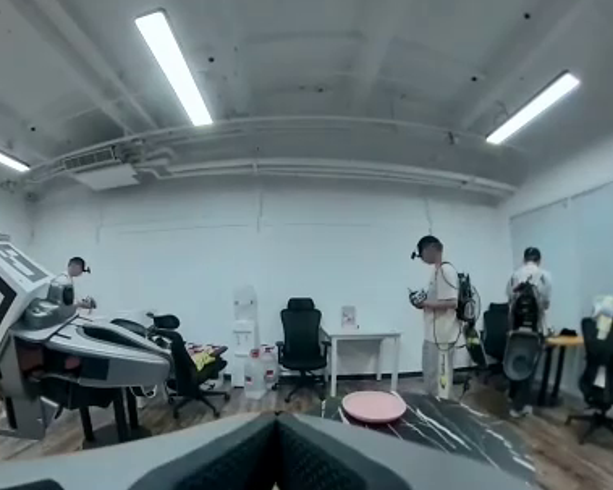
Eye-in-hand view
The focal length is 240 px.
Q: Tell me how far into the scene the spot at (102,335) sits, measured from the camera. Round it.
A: around 0.2 m
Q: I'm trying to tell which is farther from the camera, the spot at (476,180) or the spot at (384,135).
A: the spot at (384,135)
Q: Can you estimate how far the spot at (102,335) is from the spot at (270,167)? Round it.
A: around 3.0 m
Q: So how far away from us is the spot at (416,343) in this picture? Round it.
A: around 3.0 m
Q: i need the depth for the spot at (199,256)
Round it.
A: around 3.1 m
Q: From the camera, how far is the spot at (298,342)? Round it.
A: around 2.8 m
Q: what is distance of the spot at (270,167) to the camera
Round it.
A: around 3.0 m
